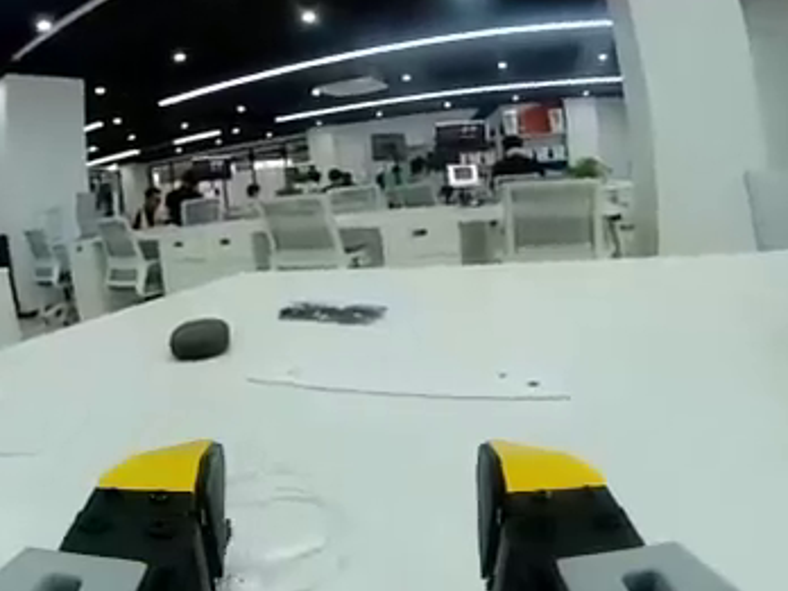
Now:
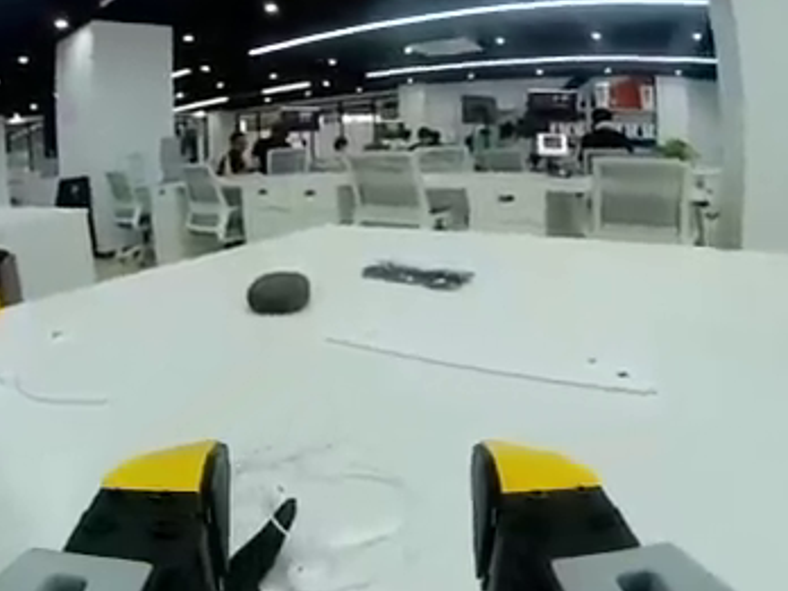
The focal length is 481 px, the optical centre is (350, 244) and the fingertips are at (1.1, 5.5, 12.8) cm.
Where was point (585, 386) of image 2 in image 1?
[496, 398]
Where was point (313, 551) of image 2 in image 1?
[250, 564]
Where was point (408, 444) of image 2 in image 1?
[333, 467]
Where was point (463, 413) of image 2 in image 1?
[381, 435]
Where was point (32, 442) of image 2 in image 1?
out of view
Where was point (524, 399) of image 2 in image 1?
[439, 416]
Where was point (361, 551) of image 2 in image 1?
[297, 562]
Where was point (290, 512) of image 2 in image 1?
[228, 531]
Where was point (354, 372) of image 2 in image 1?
[276, 406]
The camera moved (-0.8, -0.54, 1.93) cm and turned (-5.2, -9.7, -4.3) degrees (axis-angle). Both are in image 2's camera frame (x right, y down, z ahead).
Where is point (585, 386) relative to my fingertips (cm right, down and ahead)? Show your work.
Same point in image 1: (496, 398)
Lens distortion: too large to triangulate
Depth by eye ≈ 31.7 cm
Right of the camera ≈ 17.5 cm
Down from the camera ≈ 10.6 cm
Offset = (right, down, depth) − fingertips = (17.5, 10.6, 31.7) − (1.1, 5.5, 12.8) = (16.4, 5.1, 18.9) cm
Between the fingers? no
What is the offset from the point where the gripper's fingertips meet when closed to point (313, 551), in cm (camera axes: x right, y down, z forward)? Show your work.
Same point in image 1: (250, 564)
Lens distortion: too large to triangulate
Depth by eye ≈ 18.5 cm
Right of the camera ≈ -1.7 cm
Down from the camera ≈ 13.9 cm
Offset = (right, down, depth) − fingertips = (-1.7, 13.9, 18.5) − (1.1, 5.5, 12.8) = (-2.8, 8.4, 5.7) cm
Between the fingers? no
